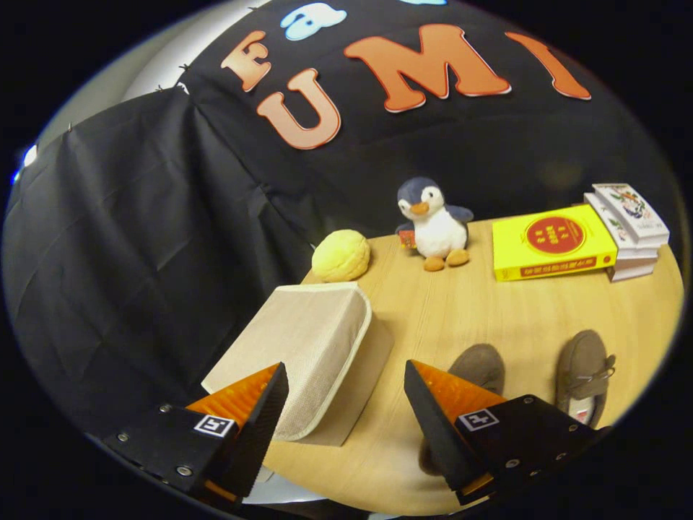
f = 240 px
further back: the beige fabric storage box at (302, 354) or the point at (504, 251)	point at (504, 251)
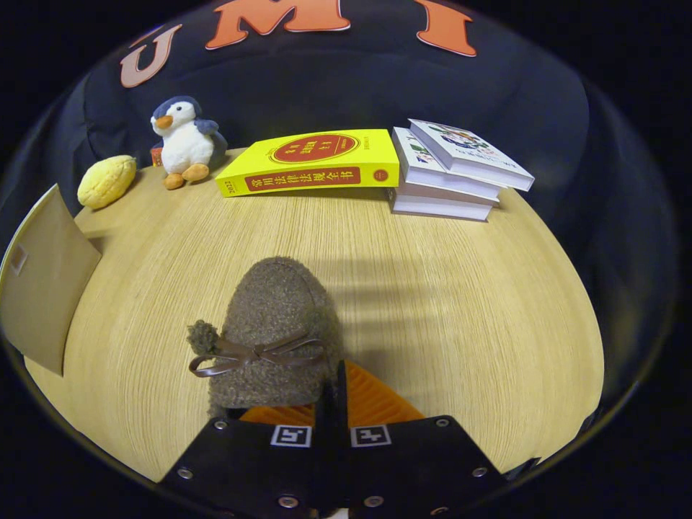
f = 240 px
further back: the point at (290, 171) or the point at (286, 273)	point at (290, 171)
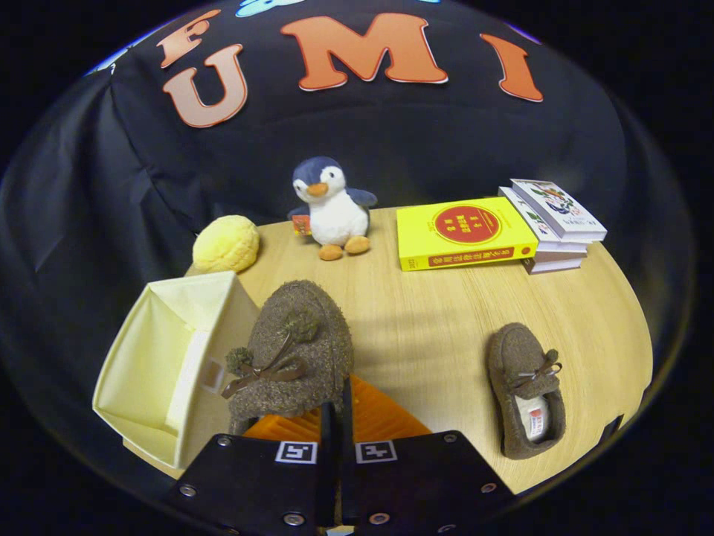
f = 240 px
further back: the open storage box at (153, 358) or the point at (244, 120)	point at (244, 120)
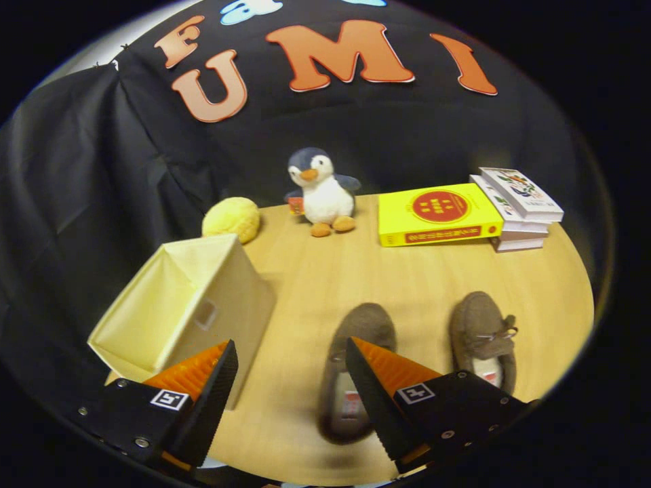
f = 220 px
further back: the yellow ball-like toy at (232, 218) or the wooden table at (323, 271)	yellow ball-like toy
